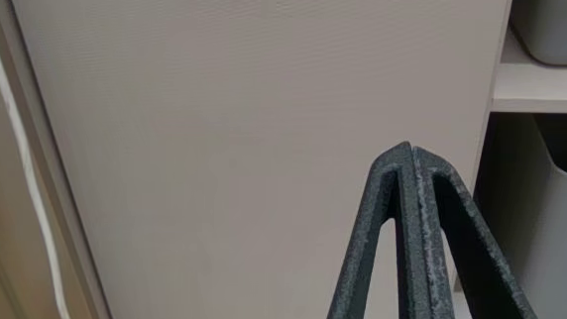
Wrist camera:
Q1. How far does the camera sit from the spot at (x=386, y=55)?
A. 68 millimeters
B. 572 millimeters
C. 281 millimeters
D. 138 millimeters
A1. B

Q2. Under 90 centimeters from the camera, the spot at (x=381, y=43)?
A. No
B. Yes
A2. B

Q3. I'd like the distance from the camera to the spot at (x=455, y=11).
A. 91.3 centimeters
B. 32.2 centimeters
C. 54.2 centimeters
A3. C

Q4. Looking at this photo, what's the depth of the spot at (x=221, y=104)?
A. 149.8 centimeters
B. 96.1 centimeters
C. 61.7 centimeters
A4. C

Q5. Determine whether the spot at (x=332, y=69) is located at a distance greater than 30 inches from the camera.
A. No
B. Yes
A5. A

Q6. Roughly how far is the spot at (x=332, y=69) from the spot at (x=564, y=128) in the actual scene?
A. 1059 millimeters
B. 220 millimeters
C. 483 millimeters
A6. C

